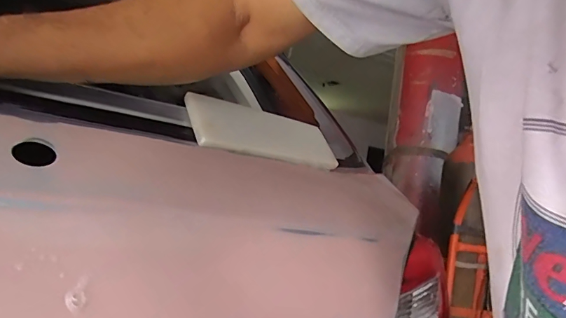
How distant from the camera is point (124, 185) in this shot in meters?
0.297

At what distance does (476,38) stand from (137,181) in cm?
25.2

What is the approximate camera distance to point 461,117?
200.7 cm

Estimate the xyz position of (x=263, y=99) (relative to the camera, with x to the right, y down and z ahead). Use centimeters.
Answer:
(-4.0, -11.8, 81.8)

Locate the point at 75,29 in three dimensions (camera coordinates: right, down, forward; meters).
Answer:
(-0.162, -0.101, 0.319)

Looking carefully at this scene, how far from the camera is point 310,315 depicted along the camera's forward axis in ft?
1.218

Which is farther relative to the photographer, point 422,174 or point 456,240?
point 422,174

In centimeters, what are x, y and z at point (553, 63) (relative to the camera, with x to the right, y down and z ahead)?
(12.6, -4.5, 19.5)

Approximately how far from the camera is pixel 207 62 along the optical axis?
0.386 m

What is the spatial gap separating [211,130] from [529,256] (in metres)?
0.296

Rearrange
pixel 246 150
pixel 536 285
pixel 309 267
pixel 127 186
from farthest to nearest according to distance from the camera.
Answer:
pixel 246 150 → pixel 309 267 → pixel 127 186 → pixel 536 285

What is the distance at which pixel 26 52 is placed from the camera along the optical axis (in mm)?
302

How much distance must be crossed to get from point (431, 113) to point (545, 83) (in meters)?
1.946

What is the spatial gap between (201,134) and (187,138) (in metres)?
0.015

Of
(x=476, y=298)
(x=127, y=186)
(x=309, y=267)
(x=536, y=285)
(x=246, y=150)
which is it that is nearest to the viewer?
(x=536, y=285)

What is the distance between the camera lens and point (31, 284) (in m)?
0.245

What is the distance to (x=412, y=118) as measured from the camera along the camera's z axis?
2.061 meters

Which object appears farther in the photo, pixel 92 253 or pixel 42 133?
pixel 42 133

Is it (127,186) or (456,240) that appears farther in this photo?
(456,240)

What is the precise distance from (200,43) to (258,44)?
56 mm

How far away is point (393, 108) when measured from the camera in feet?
7.005

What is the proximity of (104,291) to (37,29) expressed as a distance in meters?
0.198

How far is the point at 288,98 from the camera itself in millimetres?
835
